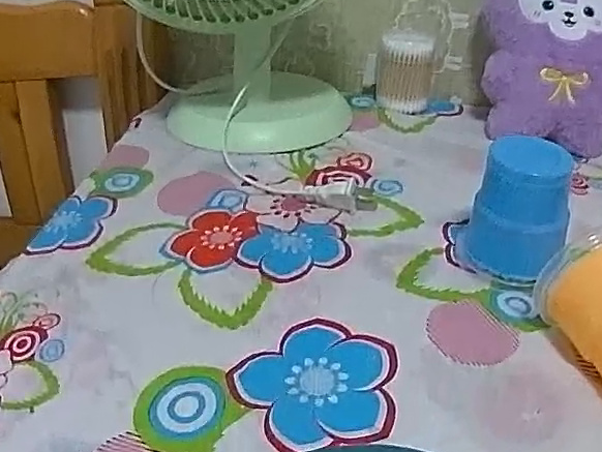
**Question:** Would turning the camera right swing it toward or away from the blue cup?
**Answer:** Toward.

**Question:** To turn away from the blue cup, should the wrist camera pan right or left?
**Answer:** Left.

